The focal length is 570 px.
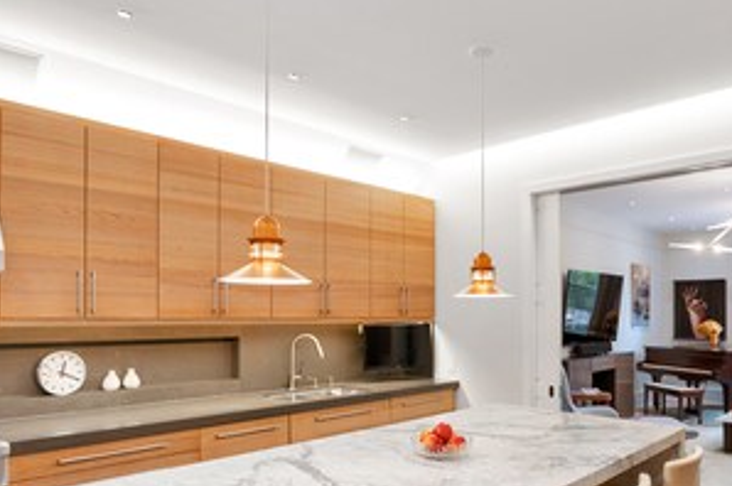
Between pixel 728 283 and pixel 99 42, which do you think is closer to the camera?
pixel 99 42

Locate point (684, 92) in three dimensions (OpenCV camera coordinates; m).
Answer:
(1.87, -0.85, 3.42)

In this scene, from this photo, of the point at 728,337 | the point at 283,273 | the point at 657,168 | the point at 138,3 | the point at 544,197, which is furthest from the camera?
the point at 728,337

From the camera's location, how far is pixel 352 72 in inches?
130

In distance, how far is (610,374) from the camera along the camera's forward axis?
22.8 ft

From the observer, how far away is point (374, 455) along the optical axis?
210 cm

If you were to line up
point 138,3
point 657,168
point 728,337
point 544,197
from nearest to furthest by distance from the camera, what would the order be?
point 138,3, point 657,168, point 544,197, point 728,337

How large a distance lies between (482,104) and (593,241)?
420 centimetres

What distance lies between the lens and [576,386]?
634cm

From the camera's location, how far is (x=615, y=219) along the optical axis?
7.48m

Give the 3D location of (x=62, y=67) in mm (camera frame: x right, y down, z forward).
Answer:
(-1565, -871, 3212)

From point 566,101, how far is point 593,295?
12.6 ft

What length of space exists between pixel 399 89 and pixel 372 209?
3.55 ft

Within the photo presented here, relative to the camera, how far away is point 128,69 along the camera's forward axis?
3.38 m

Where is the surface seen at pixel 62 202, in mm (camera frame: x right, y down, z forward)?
(-1470, -164, 2918)

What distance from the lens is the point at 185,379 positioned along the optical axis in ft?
11.8

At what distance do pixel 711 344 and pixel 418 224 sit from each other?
5483 millimetres

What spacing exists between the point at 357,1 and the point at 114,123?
161cm

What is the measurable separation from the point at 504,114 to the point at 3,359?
3.25m

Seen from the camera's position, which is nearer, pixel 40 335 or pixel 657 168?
pixel 40 335

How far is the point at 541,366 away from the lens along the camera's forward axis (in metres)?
4.12

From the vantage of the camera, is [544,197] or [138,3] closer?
[138,3]

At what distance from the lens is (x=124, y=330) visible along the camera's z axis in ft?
10.9
